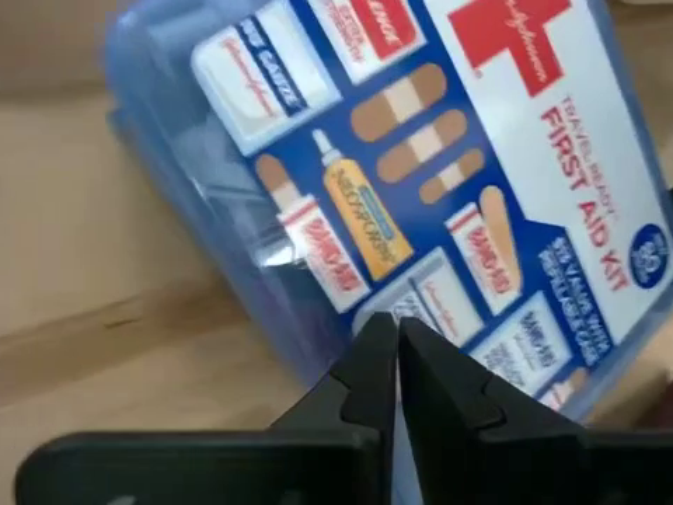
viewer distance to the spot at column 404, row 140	10.7 cm.
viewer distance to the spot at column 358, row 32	10.1 cm.
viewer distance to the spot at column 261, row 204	9.8 cm.
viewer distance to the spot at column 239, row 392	12.4 cm.
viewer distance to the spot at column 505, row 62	11.4 cm.
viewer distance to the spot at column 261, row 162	9.7 cm.
